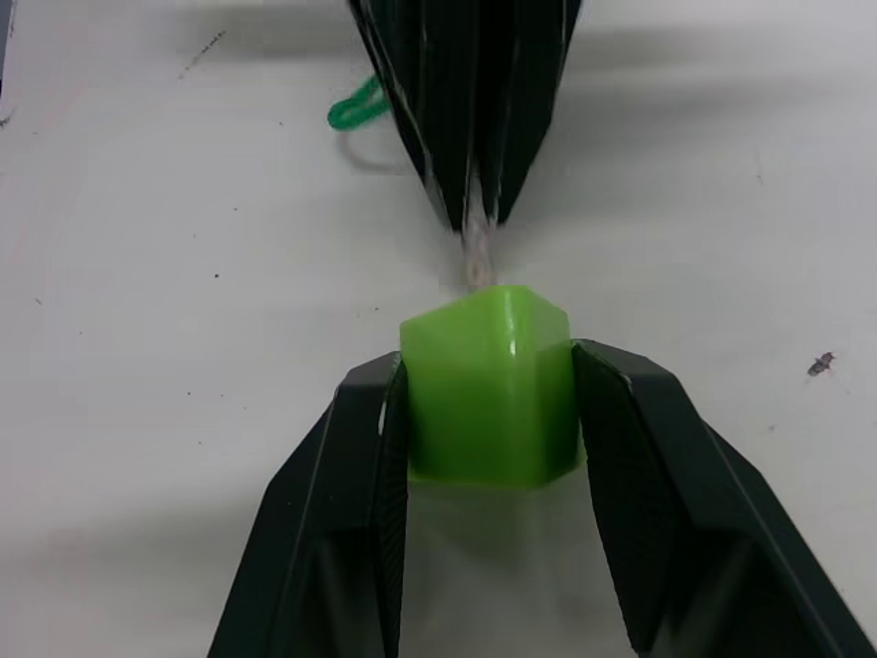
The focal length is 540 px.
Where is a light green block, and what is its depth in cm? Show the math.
Pixel: (485, 384)
Endpoints: (483, 289), (497, 487)
Span in the image = sqrt((497 - 483)^2 + (487 - 289)^2) = 198 px
True span ≈ 3.0 cm
Depth = focal length * true span / span in the image = 540 * 3.0 / 198 = 8.2 cm
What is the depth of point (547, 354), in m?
0.085
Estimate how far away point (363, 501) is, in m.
0.061
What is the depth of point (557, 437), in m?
0.082
